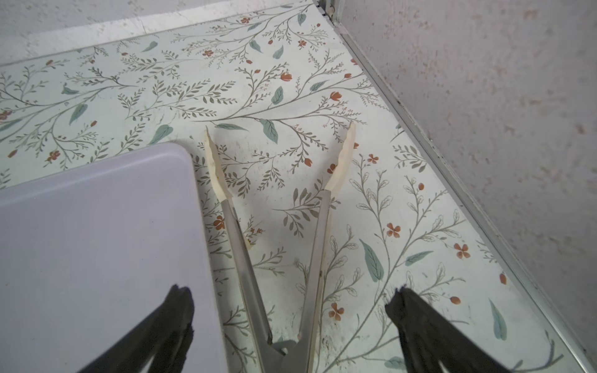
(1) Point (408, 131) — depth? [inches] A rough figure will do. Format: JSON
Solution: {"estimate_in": 10}
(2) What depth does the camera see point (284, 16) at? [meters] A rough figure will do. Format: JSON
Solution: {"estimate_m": 0.35}
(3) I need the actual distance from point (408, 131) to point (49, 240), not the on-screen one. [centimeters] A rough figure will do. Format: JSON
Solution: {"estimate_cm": 39}
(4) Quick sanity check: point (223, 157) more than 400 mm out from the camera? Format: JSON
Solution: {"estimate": false}
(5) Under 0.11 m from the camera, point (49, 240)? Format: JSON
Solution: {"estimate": false}
